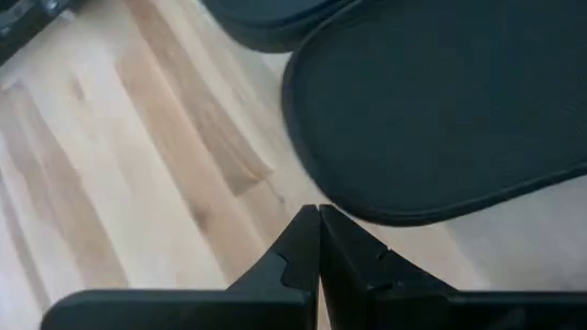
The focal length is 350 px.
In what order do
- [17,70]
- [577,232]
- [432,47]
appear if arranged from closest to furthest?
1. [432,47]
2. [577,232]
3. [17,70]

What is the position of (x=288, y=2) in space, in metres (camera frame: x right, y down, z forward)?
(-0.002, -0.054, 0.115)

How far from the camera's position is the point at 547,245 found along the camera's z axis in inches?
9.72

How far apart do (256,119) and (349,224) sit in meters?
0.23

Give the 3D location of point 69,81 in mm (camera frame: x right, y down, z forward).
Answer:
(-240, -90, 365)

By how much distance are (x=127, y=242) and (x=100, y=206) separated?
0.154 ft

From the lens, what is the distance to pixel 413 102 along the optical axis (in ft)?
0.35

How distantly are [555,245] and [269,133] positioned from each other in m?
0.23

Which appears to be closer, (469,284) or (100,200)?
(469,284)

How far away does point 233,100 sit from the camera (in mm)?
317

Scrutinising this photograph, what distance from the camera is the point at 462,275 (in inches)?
10.15

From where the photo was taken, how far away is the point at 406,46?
0.11m

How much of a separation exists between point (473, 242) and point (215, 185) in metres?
0.21

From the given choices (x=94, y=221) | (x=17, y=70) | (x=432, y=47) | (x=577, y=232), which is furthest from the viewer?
(x=17, y=70)

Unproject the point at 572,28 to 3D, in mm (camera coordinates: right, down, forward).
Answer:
(81, -40, 103)

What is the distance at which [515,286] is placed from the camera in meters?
0.25

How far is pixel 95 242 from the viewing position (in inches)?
13.22

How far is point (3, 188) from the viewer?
37.1 centimetres

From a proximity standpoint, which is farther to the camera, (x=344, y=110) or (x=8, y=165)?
(x=8, y=165)

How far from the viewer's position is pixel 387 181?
106mm

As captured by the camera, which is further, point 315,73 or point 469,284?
point 469,284

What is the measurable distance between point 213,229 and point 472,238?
20.6 centimetres
